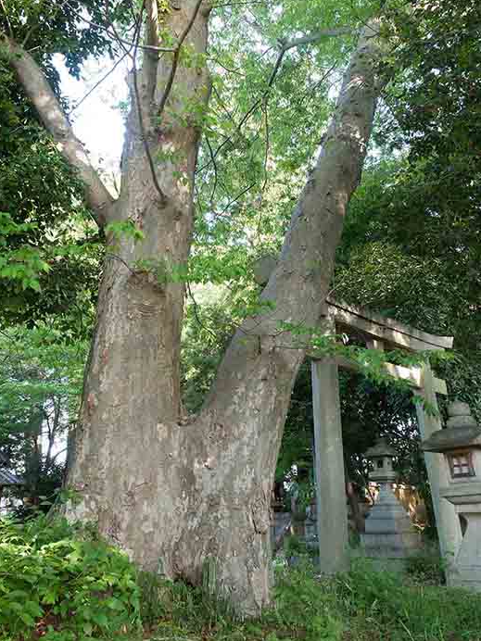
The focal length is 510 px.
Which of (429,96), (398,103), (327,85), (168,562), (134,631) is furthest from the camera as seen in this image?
(327,85)

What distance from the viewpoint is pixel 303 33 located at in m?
7.49

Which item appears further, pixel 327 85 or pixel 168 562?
pixel 327 85

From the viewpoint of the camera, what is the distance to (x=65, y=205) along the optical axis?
4248 millimetres

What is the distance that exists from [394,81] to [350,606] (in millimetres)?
5150

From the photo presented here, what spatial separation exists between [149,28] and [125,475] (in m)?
3.05

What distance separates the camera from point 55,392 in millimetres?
13621

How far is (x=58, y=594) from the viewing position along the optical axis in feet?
7.48

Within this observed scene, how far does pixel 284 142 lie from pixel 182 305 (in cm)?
524

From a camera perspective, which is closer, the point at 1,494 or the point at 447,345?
the point at 447,345

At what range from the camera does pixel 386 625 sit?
3.64 meters

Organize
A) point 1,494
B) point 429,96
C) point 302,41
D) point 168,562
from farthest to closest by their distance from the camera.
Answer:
point 1,494 → point 302,41 → point 429,96 → point 168,562

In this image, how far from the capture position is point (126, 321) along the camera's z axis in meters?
3.33

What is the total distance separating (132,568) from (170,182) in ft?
8.69

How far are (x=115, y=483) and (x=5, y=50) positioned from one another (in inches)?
144

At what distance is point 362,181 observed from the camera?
9.67m

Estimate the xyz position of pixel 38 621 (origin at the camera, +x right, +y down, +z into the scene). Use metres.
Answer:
(-0.90, 1.33, 2.30)

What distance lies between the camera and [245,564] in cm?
305

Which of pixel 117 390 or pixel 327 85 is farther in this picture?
pixel 327 85

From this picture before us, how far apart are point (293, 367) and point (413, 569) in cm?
489

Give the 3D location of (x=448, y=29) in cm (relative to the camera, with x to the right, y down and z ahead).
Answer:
(177, -249, 426)

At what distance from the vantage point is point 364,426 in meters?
10.9

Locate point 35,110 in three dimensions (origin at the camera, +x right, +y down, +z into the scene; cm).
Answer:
(-184, -189, 453)
